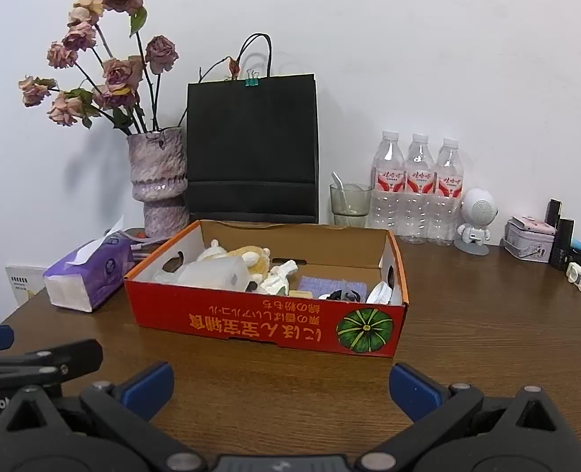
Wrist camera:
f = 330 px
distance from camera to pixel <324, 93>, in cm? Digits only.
64.3
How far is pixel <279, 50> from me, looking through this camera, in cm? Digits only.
62.3
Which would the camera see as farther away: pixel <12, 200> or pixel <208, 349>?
pixel <12, 200>
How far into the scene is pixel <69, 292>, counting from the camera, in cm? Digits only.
40.9
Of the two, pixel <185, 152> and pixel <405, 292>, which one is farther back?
pixel <185, 152>
